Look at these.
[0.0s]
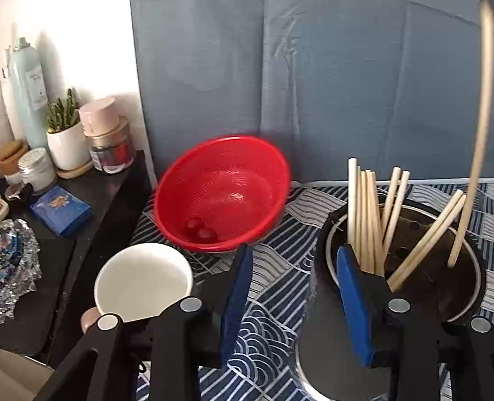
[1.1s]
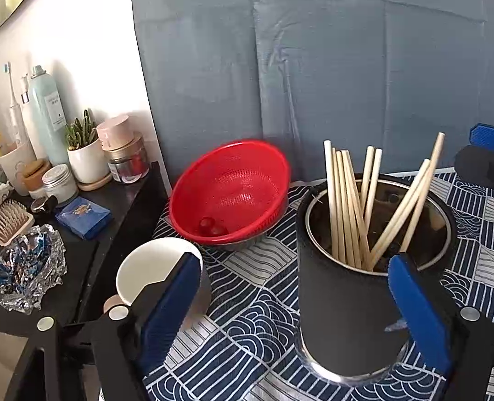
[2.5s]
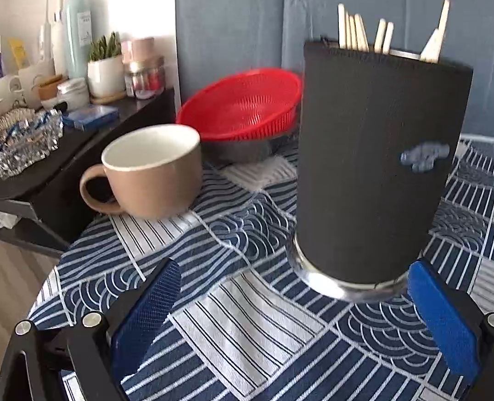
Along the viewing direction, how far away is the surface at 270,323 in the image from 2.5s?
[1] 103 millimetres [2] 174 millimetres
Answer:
[2]
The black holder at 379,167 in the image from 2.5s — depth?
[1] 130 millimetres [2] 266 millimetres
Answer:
[1]
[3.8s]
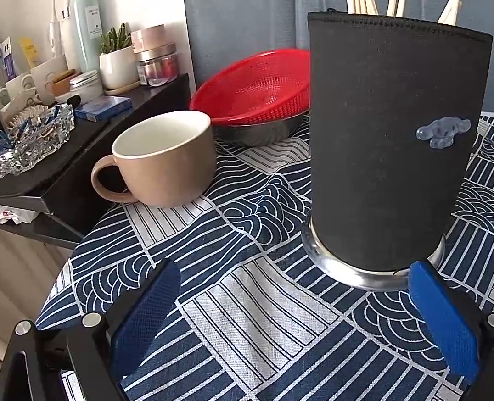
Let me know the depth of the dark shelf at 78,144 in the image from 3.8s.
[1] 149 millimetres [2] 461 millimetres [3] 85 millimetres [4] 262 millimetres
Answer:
[4]
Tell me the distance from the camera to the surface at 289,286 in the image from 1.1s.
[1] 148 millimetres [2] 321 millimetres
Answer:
[2]
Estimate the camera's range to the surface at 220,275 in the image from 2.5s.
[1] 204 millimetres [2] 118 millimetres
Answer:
[1]
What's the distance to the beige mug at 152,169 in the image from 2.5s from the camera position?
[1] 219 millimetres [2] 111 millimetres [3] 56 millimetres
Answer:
[1]
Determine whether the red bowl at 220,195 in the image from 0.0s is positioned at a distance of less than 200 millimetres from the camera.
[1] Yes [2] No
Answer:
[2]
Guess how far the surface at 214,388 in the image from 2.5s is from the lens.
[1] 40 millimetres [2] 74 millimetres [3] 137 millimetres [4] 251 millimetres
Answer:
[3]
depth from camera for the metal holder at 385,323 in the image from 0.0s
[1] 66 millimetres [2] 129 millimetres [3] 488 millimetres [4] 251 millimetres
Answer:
[1]
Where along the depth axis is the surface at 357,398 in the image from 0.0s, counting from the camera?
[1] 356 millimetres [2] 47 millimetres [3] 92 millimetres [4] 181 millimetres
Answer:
[4]
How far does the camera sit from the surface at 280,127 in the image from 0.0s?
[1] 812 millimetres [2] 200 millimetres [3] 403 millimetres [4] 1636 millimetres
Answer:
[3]
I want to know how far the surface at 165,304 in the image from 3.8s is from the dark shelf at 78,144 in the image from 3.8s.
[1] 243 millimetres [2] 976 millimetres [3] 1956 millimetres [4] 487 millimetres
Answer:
[1]
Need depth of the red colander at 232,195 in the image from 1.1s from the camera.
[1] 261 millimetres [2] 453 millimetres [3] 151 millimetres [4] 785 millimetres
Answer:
[2]
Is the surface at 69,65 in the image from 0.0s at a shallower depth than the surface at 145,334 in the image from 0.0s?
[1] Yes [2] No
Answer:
[2]
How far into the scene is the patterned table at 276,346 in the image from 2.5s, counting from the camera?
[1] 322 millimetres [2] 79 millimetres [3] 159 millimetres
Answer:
[3]
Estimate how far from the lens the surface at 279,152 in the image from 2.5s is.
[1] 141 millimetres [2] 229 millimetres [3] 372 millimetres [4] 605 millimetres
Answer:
[3]
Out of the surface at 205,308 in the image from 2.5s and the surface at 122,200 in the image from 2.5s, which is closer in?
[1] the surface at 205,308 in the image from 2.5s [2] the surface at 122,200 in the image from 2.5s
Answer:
[1]
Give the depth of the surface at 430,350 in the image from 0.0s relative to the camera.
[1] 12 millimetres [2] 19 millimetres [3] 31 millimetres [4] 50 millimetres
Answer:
[4]
